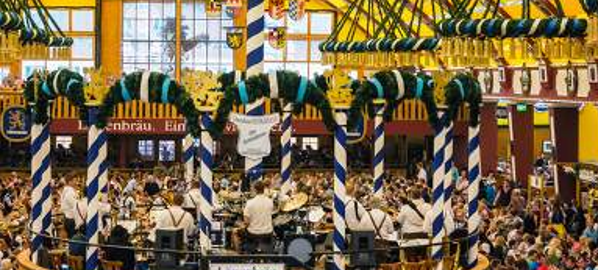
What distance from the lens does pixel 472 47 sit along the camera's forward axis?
1824 centimetres

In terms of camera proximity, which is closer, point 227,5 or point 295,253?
point 295,253

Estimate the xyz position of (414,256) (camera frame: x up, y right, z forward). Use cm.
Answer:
(-175, 166, 1661)

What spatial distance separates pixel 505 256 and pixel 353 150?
75.0 feet

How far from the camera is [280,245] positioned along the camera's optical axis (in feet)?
55.2

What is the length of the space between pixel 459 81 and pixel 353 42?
13.5m

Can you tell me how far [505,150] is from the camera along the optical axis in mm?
49526

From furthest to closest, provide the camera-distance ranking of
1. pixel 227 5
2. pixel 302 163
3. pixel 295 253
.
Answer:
pixel 302 163, pixel 227 5, pixel 295 253

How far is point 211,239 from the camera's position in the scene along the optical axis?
16447 mm

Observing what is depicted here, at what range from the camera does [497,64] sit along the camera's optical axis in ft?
117

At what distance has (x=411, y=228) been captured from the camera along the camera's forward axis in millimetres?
17666

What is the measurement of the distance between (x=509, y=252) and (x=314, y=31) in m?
27.7

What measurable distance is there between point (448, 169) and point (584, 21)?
287 centimetres

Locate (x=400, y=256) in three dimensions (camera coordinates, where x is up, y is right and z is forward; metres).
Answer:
(-1.73, 1.44, 16.41)

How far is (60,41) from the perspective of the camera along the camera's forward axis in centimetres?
2892

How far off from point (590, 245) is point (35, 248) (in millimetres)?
11562

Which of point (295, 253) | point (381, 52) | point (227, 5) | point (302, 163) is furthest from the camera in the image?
point (302, 163)

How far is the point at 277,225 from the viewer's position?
1811cm

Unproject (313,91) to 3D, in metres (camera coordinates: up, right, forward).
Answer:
(0.58, 0.18, 15.32)

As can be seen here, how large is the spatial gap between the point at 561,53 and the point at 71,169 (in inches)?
1062

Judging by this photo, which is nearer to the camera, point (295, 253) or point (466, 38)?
point (295, 253)

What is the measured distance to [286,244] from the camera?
15.7 metres

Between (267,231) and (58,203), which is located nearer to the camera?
(267,231)
